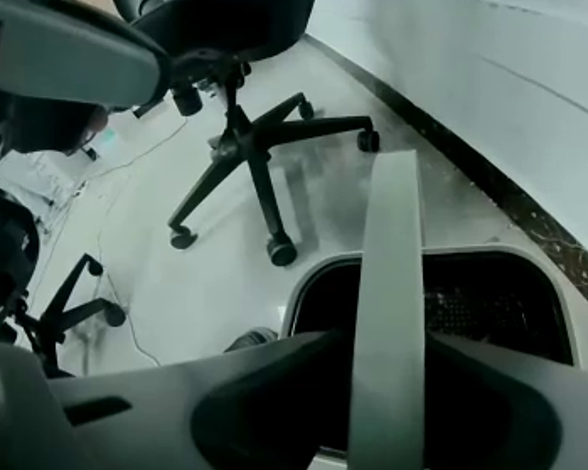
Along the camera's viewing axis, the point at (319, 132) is 677mm out.
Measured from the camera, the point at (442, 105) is 448mm away.
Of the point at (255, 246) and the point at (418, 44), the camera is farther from the point at (255, 246).
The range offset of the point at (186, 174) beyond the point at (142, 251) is 183mm.
